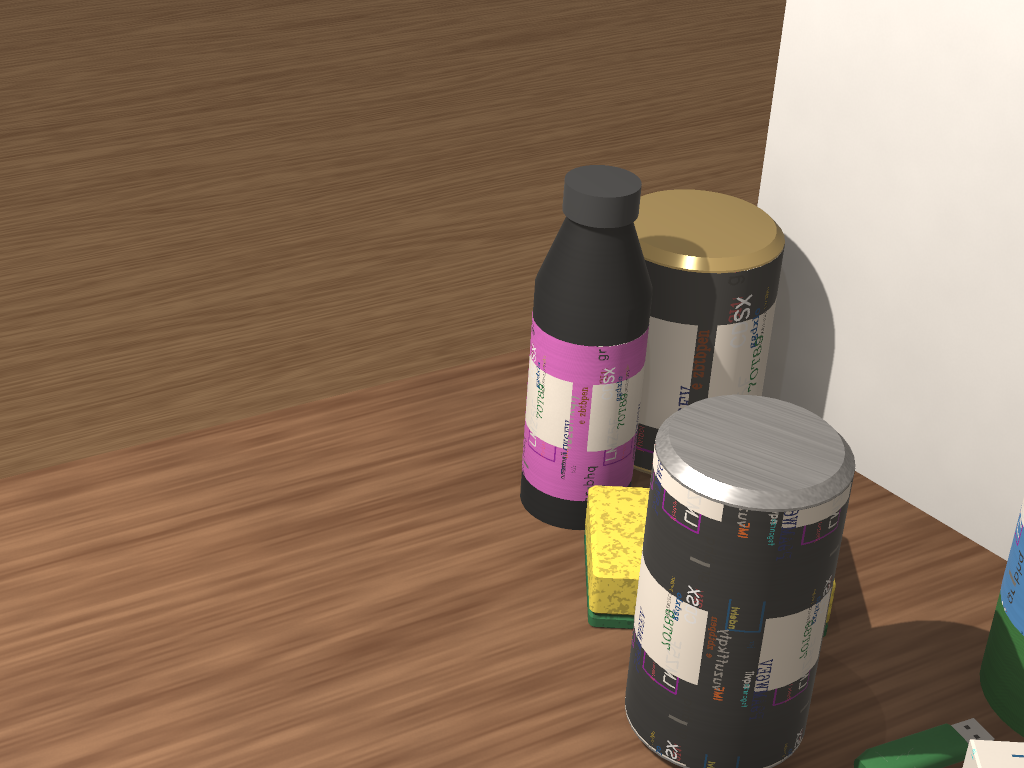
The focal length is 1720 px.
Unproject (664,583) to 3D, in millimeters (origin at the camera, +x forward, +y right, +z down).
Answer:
(575, 51, 67)

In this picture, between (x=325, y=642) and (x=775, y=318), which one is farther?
(x=775, y=318)

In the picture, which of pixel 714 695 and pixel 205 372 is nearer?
pixel 714 695

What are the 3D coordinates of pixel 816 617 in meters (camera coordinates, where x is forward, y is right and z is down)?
(0.578, 0.102, 0.078)

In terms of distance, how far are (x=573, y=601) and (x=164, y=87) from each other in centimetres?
238.1

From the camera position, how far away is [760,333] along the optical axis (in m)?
0.736

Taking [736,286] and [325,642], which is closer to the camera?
[325,642]

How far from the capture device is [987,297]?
0.691 metres

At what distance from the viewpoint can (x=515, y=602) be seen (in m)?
0.683

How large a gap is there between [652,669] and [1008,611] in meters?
0.137

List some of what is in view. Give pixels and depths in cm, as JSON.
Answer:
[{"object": "bottle", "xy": [586, 349], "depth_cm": 68.1}]

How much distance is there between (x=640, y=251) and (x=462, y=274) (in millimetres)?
1719

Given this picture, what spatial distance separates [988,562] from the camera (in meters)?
0.723

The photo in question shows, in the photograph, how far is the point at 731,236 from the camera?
28.53 inches

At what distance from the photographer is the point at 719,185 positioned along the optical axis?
2.694 meters

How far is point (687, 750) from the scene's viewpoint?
1.964 ft

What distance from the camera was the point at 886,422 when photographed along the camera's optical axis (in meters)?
0.754
